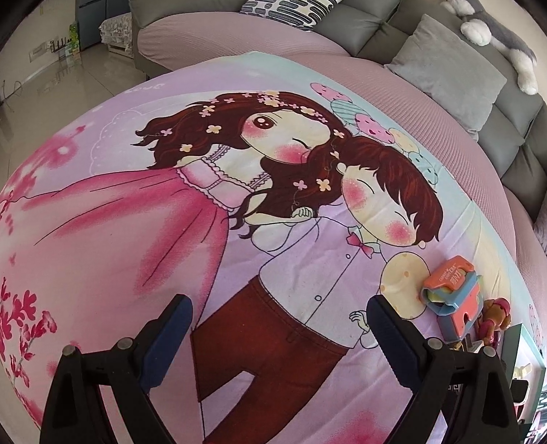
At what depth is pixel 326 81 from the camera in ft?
1.031

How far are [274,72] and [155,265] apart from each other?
0.303 meters

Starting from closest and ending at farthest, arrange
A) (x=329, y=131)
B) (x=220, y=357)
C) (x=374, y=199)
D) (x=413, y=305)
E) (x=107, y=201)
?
1. (x=220, y=357)
2. (x=107, y=201)
3. (x=413, y=305)
4. (x=374, y=199)
5. (x=329, y=131)

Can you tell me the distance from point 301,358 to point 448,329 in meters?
0.143

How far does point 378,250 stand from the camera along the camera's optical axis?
0.559ft

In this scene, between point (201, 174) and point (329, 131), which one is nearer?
point (201, 174)

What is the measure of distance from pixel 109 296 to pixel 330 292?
0.144 m

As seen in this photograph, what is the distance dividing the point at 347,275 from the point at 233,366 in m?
0.100

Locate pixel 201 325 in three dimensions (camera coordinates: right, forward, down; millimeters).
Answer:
(-42, 113, 58)

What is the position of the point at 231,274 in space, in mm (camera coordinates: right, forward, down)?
(-26, 132, 32)

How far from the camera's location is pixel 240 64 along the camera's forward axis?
280 millimetres

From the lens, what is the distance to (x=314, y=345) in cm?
12.1

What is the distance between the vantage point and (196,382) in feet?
0.315

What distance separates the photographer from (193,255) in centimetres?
13.1

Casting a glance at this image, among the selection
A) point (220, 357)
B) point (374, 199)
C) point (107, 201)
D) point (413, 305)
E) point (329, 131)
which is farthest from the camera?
point (329, 131)

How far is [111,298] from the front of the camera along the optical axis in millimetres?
102

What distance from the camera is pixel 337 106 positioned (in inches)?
10.17

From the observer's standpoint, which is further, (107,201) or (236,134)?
(236,134)

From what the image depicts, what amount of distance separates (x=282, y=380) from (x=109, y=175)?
0.629ft

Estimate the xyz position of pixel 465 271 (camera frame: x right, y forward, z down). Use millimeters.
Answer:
(184, 152, 44)

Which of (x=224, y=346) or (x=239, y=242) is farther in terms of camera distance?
(x=239, y=242)

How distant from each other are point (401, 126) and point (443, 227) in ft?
0.714

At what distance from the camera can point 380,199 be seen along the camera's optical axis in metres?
0.193
